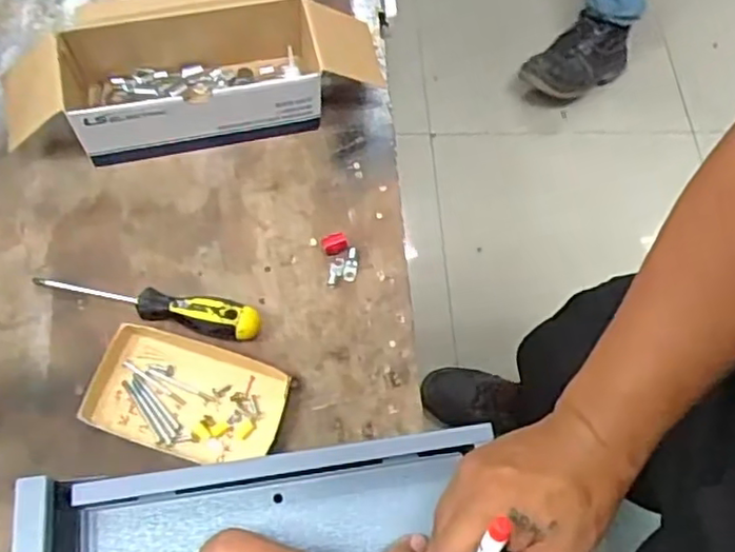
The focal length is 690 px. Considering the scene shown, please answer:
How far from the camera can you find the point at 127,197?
2.095 ft

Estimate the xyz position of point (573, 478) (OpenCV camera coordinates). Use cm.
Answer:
(11.1, 11.0, 37.1)

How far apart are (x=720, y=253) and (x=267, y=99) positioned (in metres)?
0.412

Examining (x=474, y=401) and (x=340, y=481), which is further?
(x=474, y=401)

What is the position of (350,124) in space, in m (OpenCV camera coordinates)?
(-0.017, -0.151, 0.687)

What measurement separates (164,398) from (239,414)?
0.063m

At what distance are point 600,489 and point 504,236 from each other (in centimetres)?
105.2

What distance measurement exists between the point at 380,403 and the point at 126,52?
1.350ft

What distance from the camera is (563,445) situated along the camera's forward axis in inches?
15.22

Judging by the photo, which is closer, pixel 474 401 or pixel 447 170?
pixel 474 401

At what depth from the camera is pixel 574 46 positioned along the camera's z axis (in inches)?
57.20

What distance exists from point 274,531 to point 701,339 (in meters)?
0.287

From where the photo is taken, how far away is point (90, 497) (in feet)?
1.434

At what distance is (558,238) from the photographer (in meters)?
1.385

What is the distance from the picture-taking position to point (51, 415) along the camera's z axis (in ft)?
1.840

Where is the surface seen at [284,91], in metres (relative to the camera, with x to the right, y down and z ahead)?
(-0.074, -0.166, 0.615)

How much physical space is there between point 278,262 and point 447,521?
311 millimetres

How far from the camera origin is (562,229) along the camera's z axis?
1400 millimetres

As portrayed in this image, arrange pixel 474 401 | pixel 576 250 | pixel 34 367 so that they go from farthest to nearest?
pixel 576 250, pixel 474 401, pixel 34 367

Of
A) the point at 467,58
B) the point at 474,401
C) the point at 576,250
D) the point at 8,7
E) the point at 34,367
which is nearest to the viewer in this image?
the point at 34,367

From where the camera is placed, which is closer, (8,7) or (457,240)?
(8,7)

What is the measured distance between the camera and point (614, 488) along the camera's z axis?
375 millimetres

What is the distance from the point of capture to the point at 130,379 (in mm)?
565
